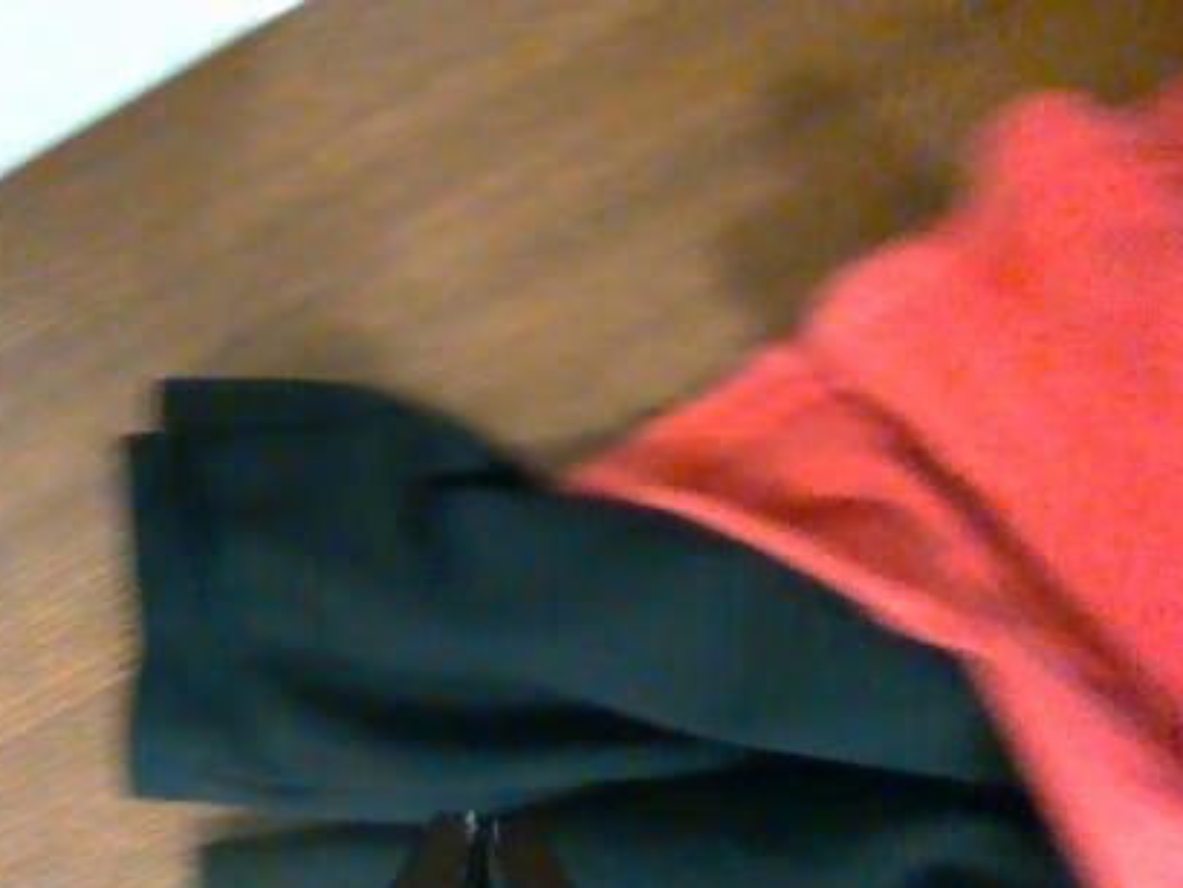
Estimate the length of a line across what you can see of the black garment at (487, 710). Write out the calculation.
True size ≈ 18.2 cm
Endpoints: (134, 711), (978, 709)
Apparent size = √((978 - 134)² + (711 - 709)²) = 844 px
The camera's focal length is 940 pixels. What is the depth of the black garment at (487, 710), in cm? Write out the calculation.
Depth = focal length × true size / apparent size = 940 × 18.2 / 844 = 20.3 cm
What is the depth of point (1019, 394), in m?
0.19
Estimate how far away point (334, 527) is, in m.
0.22
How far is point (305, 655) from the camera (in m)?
0.21
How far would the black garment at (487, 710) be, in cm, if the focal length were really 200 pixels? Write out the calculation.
Depth = focal length × true size / apparent size = 200 × 18.2 / 844 = 4.3 cm
